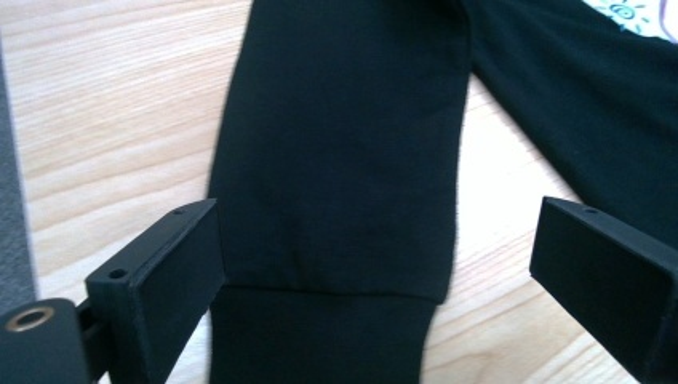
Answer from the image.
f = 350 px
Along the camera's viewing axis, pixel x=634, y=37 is 19.5cm out.
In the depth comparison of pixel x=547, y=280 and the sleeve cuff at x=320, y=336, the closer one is pixel x=547, y=280.
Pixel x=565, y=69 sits 18.5cm from the camera.
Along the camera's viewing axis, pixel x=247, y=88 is 16.7cm out.
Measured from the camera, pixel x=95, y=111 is 15.9cm away.
